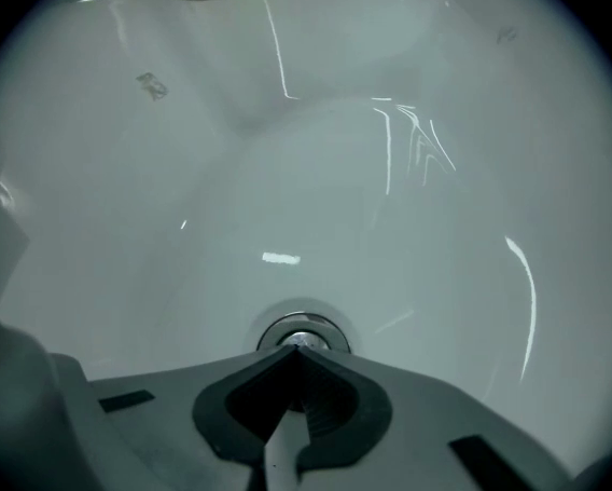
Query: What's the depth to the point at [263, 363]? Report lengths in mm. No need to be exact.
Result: 73
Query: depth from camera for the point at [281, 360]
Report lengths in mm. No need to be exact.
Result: 81
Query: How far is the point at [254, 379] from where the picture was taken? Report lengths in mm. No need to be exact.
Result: 57
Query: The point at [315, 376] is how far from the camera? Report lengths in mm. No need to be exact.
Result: 76
